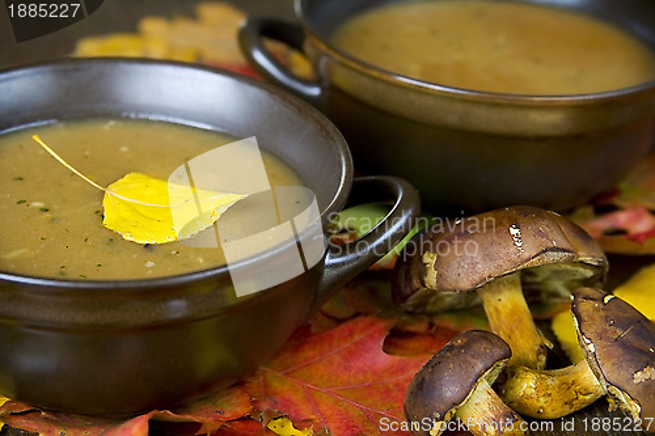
> Estimate how far from the lens the yellow leaf garnish located at (156, 206) is.
approximately 44.4 centimeters
> Find the depth of the bowl handle located at (375, 237).
approximately 43.2 centimeters
> Estimate how far the porcini mushroom located at (501, 270) lies from the bowl handle located at (375, 237) in the physical scene.
approximately 4.2 centimeters
> How far would I have to move to get from the mushroom stem located at (550, 390) to the yellow leaf garnish located at (156, 206) in a straight line?
approximately 14.3 centimeters
> The point at (522, 364) to the point at (527, 131), how far?
approximately 9.2 centimeters
> Can you tell how far the porcini mushroom located at (501, 270) is from the camera?
approximately 43.3 centimeters
> Kindly provide the distance between the point at (617, 326) and the point at (499, 252).
approximately 4.7 centimeters
> If I'm looking through this camera, how far away is the point at (617, 326)?
approximately 41.2 centimeters
